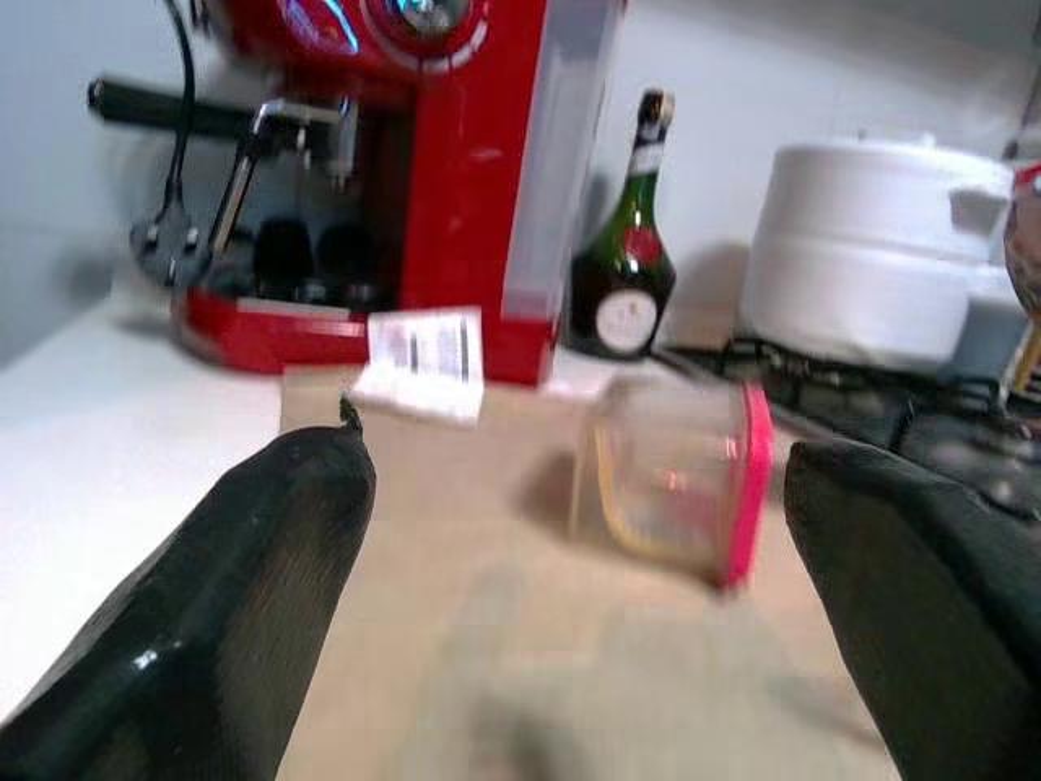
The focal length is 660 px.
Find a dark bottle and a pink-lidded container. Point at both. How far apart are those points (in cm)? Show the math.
Dark bottle: at (623, 277), depth ≈ 59.0 cm
Pink-lidded container: at (674, 454), depth ≈ 22.9 cm
Difference in the image plane ≈ 13.1 cm
Depth difference = 59.0 − 22.9 = 36.1 cm
Total distance = √(difference in the image plane² + depth difference²) = √(13.1² + 36.1²) = 38.4 cm
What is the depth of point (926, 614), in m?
0.068
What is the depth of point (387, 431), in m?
0.327
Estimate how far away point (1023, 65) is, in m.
0.853
